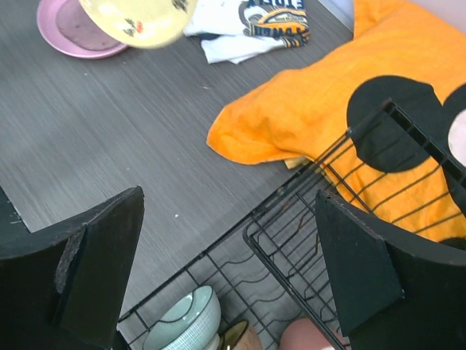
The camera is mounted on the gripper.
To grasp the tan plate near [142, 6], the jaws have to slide left.
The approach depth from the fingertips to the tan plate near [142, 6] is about 30.4 cm.
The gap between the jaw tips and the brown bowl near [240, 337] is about 27.3 cm.
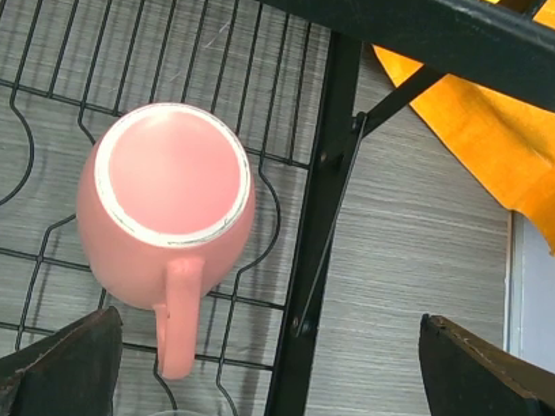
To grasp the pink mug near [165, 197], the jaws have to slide left.
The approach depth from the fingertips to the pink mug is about 6.2 cm.
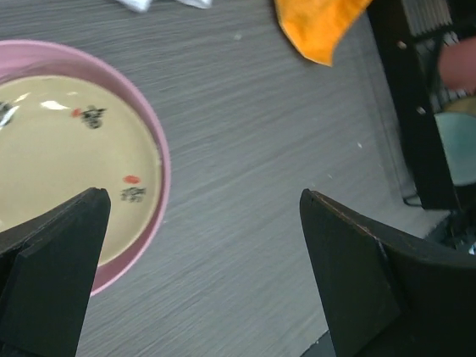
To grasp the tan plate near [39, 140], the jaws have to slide left.
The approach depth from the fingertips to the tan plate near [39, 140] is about 9.4 cm.
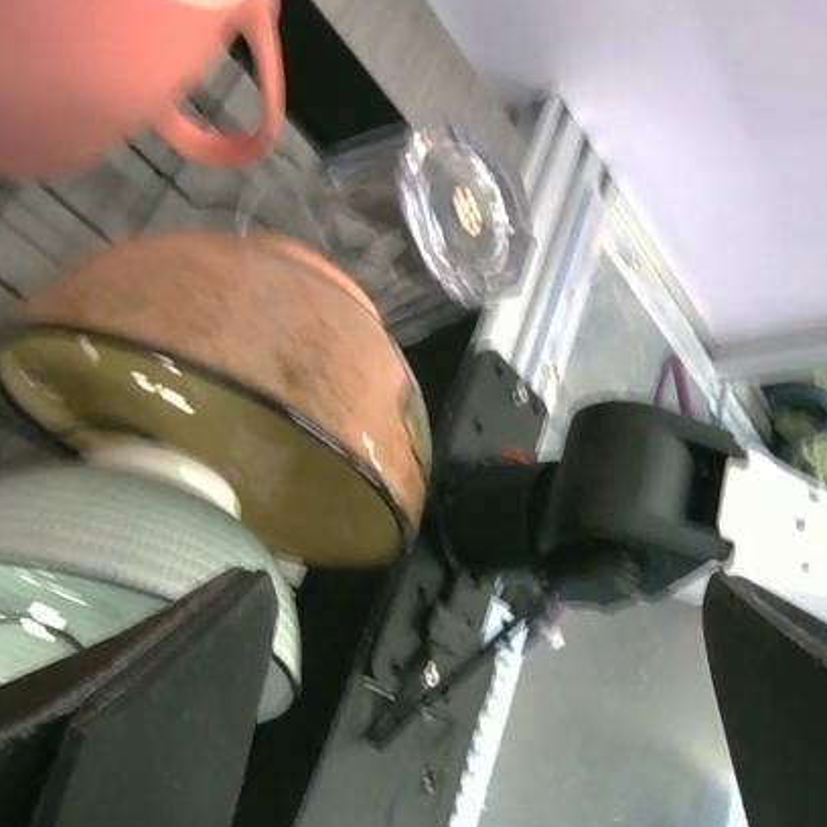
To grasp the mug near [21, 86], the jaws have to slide left.
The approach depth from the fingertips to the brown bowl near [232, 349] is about 6.5 cm.
